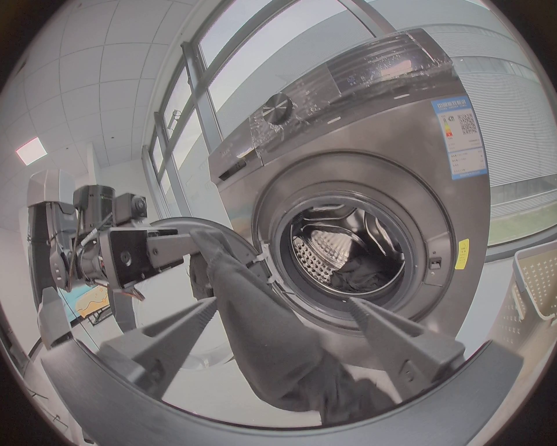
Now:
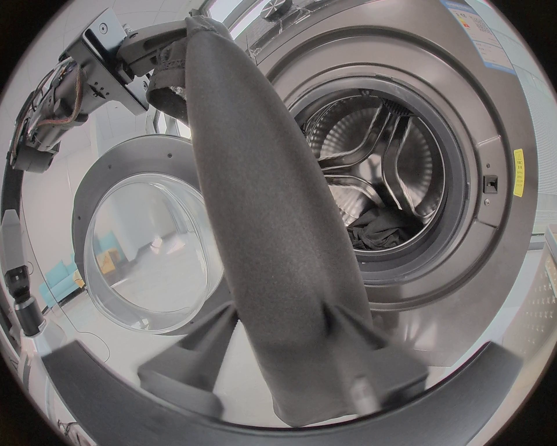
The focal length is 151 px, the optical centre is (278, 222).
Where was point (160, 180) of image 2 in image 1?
hidden
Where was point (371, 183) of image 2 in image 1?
[356, 231]
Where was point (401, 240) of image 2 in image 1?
[379, 282]
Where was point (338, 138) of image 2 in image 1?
hidden
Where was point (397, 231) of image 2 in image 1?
[377, 275]
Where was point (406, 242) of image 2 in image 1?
[379, 289]
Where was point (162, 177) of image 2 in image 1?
hidden
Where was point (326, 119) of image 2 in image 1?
hidden
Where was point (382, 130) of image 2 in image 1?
hidden
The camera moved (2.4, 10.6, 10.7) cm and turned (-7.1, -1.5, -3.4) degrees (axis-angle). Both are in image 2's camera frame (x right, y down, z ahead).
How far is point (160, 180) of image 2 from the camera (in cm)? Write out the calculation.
In image 1: hidden, so can't triangulate
Depth by eye ~ 22.8 cm
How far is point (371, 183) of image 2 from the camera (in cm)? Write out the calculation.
In image 1: (356, 231)
Lens distortion: too large to triangulate
Depth by eye ~ 40.9 cm
